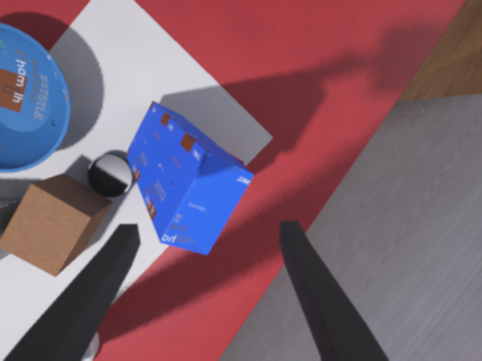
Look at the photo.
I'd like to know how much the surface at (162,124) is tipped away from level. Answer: 63°
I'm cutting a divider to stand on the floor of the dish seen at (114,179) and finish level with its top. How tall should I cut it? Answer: 10 mm
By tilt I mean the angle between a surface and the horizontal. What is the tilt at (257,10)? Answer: 0°
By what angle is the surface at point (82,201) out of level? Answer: 90°
